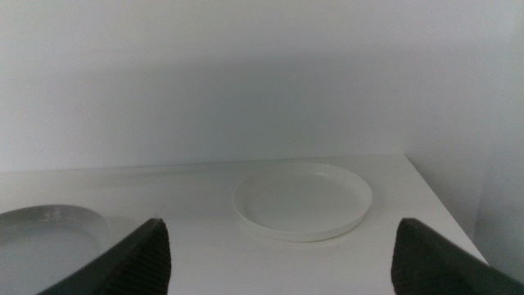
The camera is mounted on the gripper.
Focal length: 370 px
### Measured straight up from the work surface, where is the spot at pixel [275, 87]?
It's 130 mm up.

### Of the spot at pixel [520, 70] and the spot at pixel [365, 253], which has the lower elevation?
The spot at pixel [365, 253] is lower.

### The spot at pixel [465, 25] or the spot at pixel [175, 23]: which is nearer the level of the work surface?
The spot at pixel [465, 25] is lower.

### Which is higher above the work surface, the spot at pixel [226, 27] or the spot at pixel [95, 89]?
It's the spot at pixel [226, 27].

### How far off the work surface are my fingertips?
The tips are 193 mm up.

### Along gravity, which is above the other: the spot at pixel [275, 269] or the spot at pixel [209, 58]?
It's the spot at pixel [209, 58].

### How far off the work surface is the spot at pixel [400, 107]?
It's 82 mm up.

